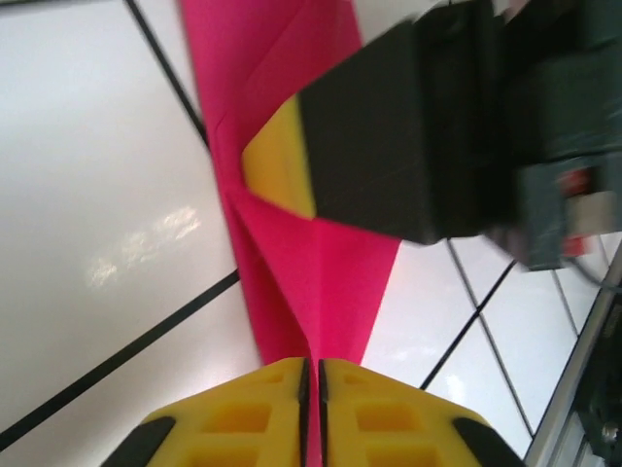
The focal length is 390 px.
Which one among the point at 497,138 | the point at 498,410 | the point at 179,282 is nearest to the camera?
the point at 497,138

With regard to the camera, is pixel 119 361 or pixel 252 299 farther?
pixel 252 299

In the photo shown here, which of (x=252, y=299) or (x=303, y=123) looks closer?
(x=303, y=123)

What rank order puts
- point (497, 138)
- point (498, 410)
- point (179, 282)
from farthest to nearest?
point (498, 410), point (179, 282), point (497, 138)

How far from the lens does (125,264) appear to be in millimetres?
116

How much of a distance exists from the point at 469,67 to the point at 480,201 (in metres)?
0.036

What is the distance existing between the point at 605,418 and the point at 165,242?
346mm

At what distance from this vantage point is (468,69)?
98 mm

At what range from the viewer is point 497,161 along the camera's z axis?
0.099 m

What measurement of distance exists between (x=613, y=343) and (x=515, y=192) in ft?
1.069

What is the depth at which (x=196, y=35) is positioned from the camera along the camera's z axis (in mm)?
135

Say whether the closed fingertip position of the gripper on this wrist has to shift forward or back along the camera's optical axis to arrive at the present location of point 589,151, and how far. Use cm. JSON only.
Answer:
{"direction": "back", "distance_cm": 1.8}

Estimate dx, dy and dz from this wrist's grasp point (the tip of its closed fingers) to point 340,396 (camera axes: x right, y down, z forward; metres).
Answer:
(0.004, -0.004, -0.023)

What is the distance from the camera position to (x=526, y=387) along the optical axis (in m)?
0.246

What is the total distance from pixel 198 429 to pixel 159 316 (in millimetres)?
65

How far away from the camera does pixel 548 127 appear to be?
76 millimetres

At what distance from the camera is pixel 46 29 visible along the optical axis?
0.109m

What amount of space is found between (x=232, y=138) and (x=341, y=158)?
51 mm

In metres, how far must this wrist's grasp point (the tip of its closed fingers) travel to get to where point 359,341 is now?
0.073

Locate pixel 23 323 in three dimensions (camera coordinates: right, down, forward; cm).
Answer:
(-7.5, 2.3, 10.0)

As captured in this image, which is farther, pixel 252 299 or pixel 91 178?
pixel 252 299

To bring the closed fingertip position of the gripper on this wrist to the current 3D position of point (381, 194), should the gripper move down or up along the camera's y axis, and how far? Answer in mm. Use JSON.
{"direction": "up", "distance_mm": 46}

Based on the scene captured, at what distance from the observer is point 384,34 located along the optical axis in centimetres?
9.6

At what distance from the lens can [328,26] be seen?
170 mm

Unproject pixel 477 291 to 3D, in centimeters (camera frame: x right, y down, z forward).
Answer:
(9.8, 3.2, 22.4)

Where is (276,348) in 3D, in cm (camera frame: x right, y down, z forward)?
(-1.2, 4.1, 14.0)

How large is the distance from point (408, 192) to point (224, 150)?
6.9 cm
